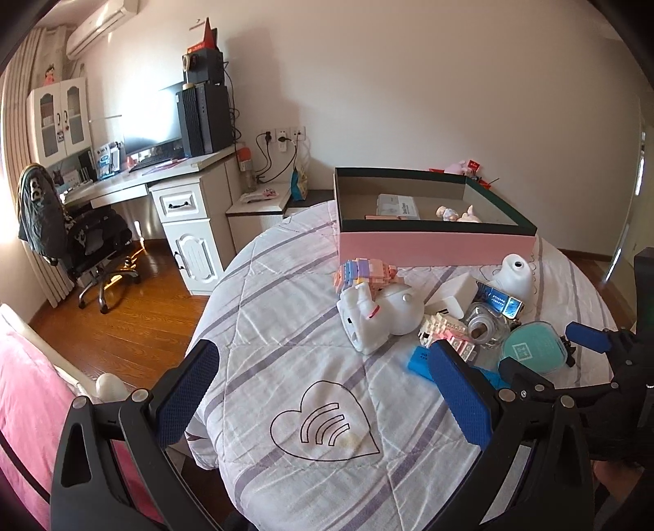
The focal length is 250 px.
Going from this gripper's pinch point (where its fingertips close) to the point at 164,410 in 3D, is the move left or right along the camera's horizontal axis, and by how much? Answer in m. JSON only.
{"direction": "left", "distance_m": 0.049}

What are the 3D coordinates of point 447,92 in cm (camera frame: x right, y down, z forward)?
(71.4, -99.8, 102.8)

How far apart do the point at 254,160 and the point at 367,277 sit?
4.533 ft

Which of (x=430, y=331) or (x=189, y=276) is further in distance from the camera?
(x=189, y=276)

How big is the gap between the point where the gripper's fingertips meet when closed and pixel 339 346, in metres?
0.07

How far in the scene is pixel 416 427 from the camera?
0.436 ft

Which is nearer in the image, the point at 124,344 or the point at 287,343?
the point at 287,343

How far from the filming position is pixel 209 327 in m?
0.21

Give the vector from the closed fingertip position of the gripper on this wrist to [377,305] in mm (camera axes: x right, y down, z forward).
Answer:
(41, -8, 47)

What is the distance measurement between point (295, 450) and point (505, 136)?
1.80 m

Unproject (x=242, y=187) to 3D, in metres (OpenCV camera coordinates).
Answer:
(-0.442, -0.456, 1.322)

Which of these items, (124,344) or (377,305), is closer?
(377,305)

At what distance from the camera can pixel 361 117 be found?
1189mm

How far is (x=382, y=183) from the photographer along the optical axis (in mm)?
452

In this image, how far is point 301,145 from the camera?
4.278ft

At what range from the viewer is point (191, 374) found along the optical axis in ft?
0.26

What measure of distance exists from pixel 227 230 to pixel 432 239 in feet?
3.71

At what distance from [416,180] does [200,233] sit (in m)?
0.97

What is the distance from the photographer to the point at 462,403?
0.07 m

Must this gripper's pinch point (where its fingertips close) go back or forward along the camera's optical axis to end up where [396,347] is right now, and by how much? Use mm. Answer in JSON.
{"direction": "forward", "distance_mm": 59}

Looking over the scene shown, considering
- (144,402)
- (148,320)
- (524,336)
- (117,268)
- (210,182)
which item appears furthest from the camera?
(117,268)

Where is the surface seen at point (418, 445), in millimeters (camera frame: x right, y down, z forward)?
(62, 112, 122)

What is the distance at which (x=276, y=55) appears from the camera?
0.99 m

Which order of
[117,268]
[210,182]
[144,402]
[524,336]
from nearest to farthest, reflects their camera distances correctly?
[144,402], [524,336], [210,182], [117,268]

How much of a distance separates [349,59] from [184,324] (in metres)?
1.65

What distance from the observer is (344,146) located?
129.1 centimetres

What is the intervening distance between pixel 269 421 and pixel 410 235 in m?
0.22
